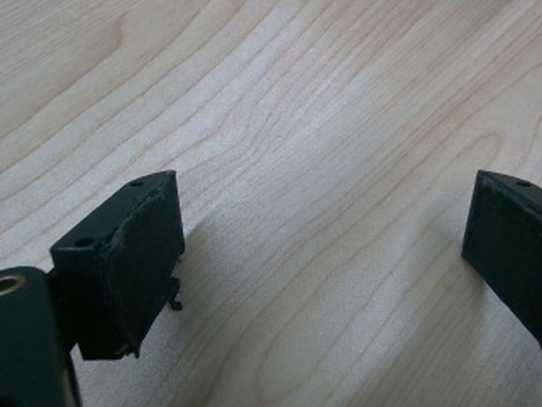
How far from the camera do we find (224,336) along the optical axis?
0.304 ft

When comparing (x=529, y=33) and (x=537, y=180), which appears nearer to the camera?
(x=537, y=180)

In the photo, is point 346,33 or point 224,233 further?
point 346,33

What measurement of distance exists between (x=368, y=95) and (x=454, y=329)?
76mm

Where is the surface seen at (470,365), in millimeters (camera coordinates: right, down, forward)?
(48, 39, 86)

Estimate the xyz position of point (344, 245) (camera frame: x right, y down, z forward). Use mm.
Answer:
(20, 11, 100)

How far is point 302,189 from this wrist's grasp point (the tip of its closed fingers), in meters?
0.004

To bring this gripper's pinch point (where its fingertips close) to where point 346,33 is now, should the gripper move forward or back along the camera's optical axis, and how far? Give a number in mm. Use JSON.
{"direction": "forward", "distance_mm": 27}

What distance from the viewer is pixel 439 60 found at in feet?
0.413

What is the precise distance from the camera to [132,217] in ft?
0.225

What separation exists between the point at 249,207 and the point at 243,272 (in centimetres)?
1.9

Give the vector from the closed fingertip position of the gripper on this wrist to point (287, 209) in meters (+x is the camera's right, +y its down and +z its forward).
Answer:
(-0.008, 0.006, -0.001)

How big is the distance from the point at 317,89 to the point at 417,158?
0.133 ft

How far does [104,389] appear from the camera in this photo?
9.0 cm

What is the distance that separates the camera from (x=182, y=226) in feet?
0.326

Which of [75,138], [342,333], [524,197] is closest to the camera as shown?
[524,197]

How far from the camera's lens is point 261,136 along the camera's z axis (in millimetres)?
117

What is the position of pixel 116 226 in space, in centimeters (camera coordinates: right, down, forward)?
(-2.6, 0.4, 6.4)

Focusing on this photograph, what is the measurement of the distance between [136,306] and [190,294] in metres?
0.030

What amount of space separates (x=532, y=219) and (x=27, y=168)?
0.438 feet

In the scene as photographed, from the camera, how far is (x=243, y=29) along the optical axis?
13.7cm

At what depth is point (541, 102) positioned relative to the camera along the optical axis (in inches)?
4.58

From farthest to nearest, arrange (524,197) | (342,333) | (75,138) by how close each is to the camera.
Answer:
(75,138), (342,333), (524,197)

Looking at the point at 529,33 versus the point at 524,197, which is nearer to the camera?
the point at 524,197

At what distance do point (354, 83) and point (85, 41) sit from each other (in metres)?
0.099

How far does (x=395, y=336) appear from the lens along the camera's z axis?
0.090 m

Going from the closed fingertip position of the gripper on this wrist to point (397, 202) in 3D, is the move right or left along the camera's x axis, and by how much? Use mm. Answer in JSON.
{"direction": "right", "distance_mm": 24}
